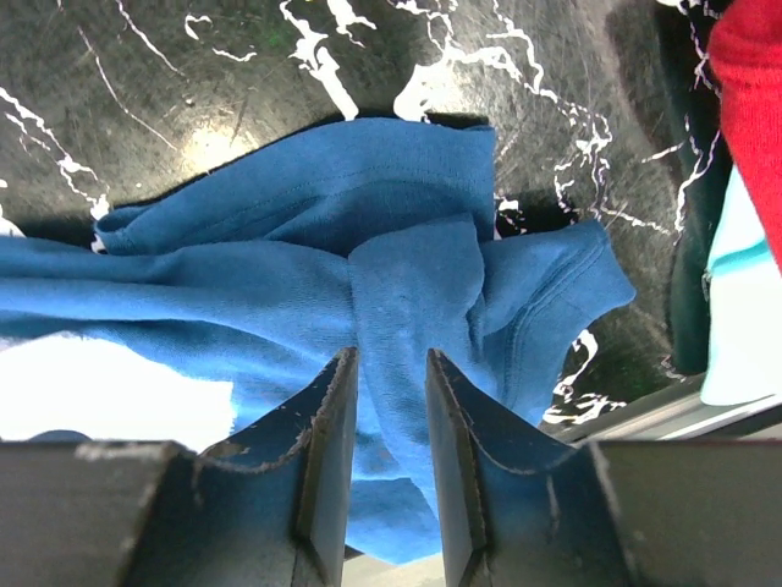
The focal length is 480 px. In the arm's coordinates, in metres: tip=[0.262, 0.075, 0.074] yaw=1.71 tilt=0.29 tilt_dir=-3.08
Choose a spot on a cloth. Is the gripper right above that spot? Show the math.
Cloth: at (346, 235)
Spot straight below the gripper: (389, 322)
Gap right in the image ≈ -0.016 m
Gap up in the image ≈ 0.015 m
Image right, in the arm's axes = (cos(yaw), sin(yaw)) = (cos(1.71), sin(1.71)) = (-0.139, 0.990)
Image up, in the arm's axes = (-sin(yaw), cos(yaw)) = (-0.990, -0.139)
Move = gap right * image right + gap up * image up = -0.016 * (-0.139, 0.990) + 0.015 * (-0.990, -0.139) = (-0.013, -0.018) m
Goal = tip + move = (0.262, 0.075) + (-0.013, -0.018) = (0.249, 0.057) m
Distance to move = sqrt((-0.013)^2 + (-0.018)^2) = 0.022 m
Lined up (within 0.02 m)? 0.022 >= 0.02, so no
